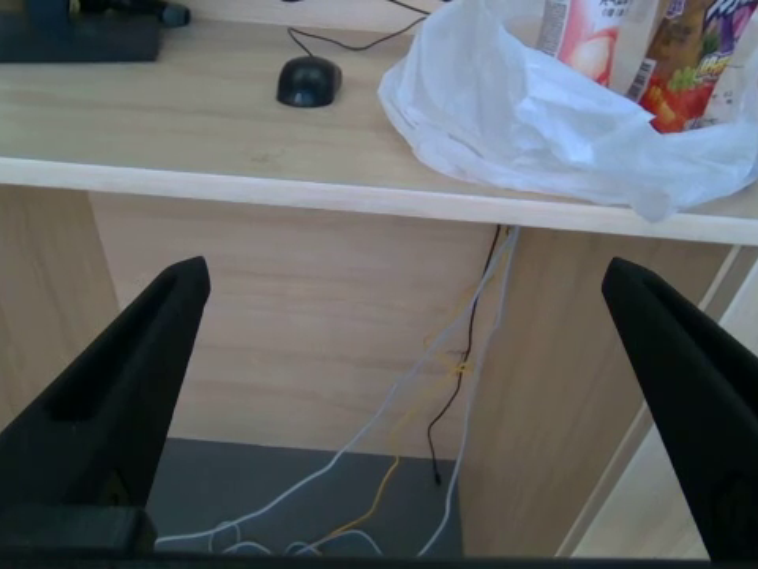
| the bag at column 504, row 119 → the black mouse at column 311, row 73 length | 0.23 meters |
| true width of the black mouse at column 311, row 73 | 0.06 meters |
| lens-to-bag at column 504, row 119 distance | 0.30 meters |
